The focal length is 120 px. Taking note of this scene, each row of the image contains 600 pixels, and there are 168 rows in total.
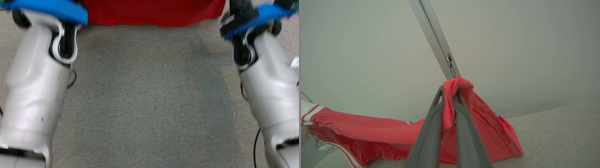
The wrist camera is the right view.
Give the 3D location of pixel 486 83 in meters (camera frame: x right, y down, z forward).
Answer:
(0.152, 0.001, 0.481)

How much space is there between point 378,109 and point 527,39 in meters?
0.774

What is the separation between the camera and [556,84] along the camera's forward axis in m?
0.440

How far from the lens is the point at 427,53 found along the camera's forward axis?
0.453 m

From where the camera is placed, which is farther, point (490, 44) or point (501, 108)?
point (501, 108)

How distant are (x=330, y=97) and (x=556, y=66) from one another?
113.4cm

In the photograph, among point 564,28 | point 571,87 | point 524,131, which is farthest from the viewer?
point 571,87

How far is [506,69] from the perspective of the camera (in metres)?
0.439

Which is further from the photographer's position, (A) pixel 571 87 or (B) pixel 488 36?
(A) pixel 571 87

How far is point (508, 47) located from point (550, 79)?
0.722 ft

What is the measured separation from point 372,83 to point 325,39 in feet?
0.888

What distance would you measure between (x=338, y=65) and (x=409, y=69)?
0.369m

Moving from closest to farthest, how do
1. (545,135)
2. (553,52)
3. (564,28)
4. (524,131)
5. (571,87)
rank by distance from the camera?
(545,135)
(524,131)
(564,28)
(553,52)
(571,87)

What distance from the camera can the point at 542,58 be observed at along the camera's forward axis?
0.401m

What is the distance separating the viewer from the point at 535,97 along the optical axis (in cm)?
48.1

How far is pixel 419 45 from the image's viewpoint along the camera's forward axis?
1.443ft

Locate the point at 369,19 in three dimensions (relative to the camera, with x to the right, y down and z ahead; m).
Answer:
(-0.300, -0.238, 0.416)

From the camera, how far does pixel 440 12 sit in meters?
0.378

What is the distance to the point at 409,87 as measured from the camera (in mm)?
539

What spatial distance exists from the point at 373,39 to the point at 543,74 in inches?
26.84

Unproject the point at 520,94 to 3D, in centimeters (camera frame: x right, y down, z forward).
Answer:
(30.1, 5.1, 48.5)

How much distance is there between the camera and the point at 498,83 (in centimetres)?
47.4

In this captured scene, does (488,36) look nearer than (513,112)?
Yes
